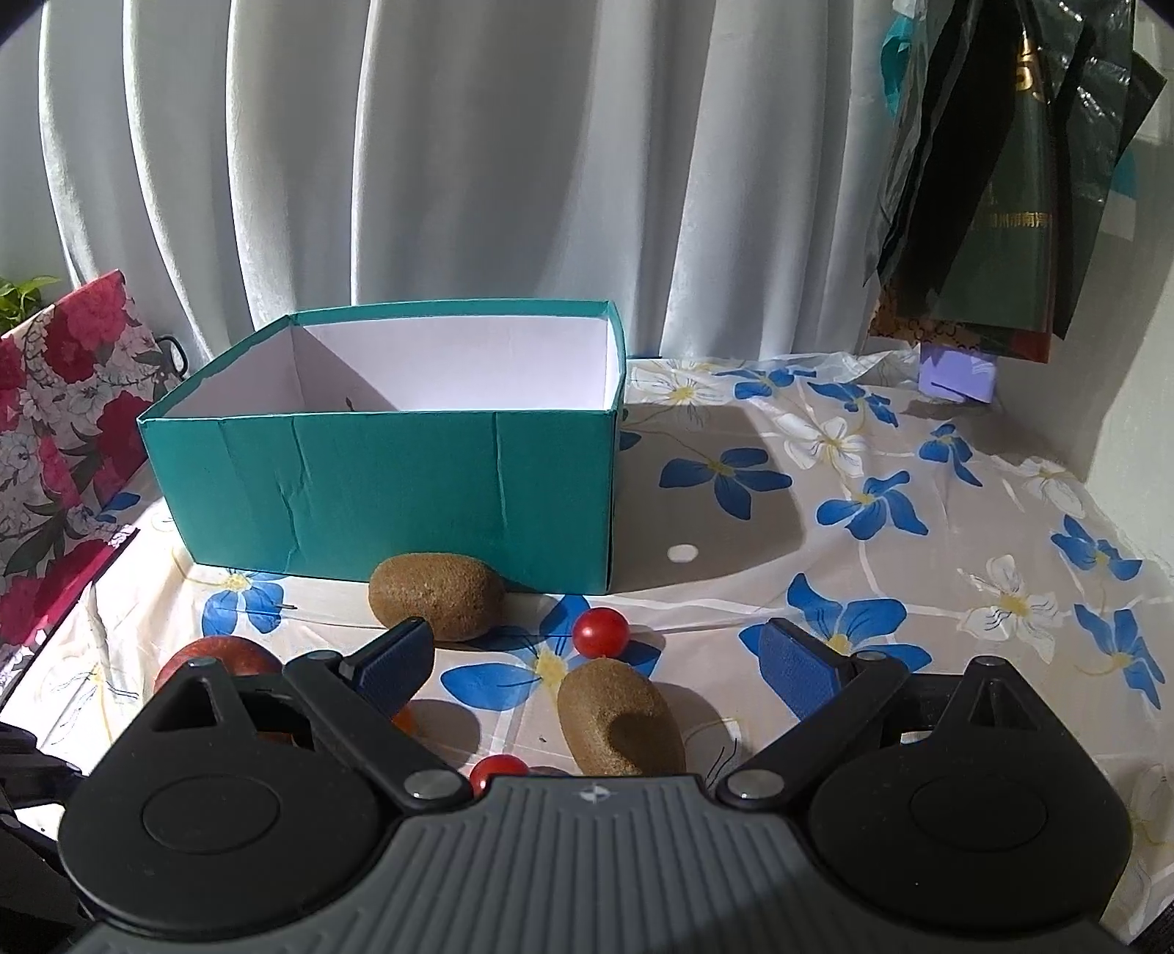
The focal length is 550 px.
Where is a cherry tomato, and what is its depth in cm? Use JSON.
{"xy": [601, 630], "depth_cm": 25.3}
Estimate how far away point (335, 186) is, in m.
0.449
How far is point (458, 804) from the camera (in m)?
0.054
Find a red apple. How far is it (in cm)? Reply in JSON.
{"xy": [242, 657], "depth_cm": 18.7}
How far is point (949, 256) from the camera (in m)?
0.333
